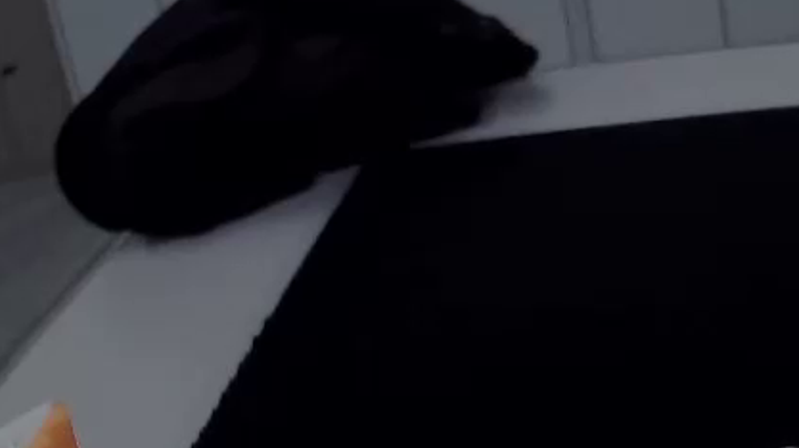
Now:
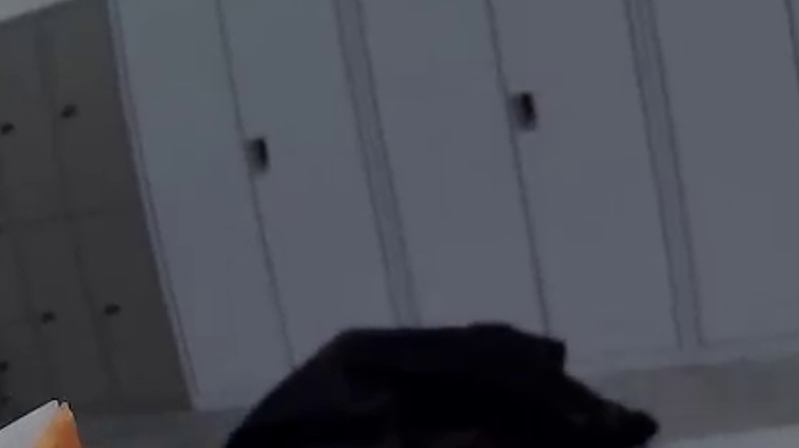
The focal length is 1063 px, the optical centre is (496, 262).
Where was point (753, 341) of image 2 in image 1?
[649, 50]
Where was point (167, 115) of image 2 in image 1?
out of view
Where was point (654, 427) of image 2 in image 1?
[534, 56]
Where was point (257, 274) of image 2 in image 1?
[148, 12]
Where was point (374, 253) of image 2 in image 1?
out of view
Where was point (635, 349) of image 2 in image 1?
hidden
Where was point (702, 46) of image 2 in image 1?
out of view
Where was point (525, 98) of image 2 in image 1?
out of view
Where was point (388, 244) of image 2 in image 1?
out of view
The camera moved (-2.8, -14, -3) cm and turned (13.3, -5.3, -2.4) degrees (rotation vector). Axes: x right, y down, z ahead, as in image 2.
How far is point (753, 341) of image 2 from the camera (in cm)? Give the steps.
Same point in image 1: (649, 50)
Lens distortion: too large to triangulate
Estimated depth ~ 346.9 cm
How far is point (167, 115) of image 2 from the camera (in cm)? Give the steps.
Same point in image 1: out of view, so can't triangulate
Estimated depth ~ 369.8 cm
